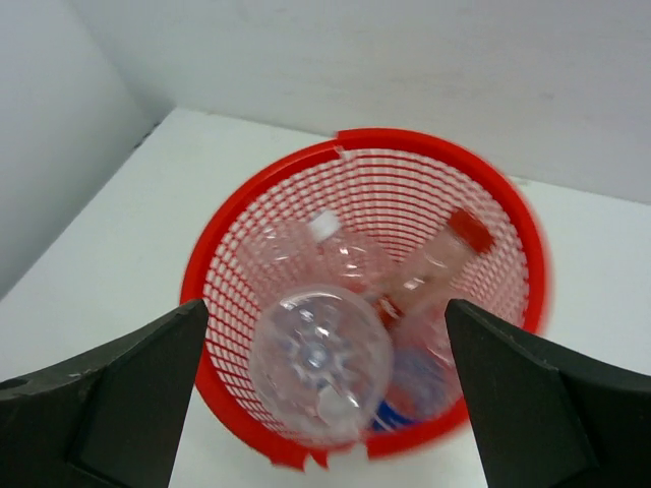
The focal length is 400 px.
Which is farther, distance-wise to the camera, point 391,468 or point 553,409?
point 391,468

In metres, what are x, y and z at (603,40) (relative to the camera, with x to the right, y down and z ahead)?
(0.253, -0.192, 0.367)

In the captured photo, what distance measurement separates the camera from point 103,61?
75.2 centimetres

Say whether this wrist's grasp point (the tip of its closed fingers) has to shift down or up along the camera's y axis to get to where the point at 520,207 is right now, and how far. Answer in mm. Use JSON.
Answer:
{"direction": "up", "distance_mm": 50}

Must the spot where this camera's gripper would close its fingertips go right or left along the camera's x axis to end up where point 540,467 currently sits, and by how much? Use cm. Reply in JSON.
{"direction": "right", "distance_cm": 4.6}

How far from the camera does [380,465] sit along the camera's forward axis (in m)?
0.392

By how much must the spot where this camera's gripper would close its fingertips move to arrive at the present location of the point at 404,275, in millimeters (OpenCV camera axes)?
(59, -2, 159)

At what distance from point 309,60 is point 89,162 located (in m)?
0.515

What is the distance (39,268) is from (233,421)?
1.864 feet

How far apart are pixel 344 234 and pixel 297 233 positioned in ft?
0.147

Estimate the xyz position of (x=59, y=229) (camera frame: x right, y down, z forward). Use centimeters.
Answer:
(-52.3, -3.4, 76.4)

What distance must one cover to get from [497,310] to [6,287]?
81.4cm

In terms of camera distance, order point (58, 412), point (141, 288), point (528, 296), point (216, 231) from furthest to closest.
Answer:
point (141, 288) → point (216, 231) → point (528, 296) → point (58, 412)

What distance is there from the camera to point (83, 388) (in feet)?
0.251

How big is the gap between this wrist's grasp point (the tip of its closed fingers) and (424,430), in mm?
95

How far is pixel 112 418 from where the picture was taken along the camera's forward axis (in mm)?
86

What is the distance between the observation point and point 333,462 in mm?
402

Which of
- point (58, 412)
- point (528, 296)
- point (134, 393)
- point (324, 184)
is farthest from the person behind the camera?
point (324, 184)

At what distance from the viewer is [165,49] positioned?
2.161ft

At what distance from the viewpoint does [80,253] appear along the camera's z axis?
625 mm

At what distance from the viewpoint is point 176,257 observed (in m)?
0.583

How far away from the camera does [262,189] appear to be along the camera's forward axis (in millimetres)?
341

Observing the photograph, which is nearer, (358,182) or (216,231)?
(216,231)

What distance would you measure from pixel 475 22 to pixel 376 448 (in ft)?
1.344

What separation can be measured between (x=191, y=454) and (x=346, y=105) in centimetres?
48.9

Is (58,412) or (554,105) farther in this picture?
(554,105)

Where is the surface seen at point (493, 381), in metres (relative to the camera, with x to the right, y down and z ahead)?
(0.044, 0.036, 0.107)
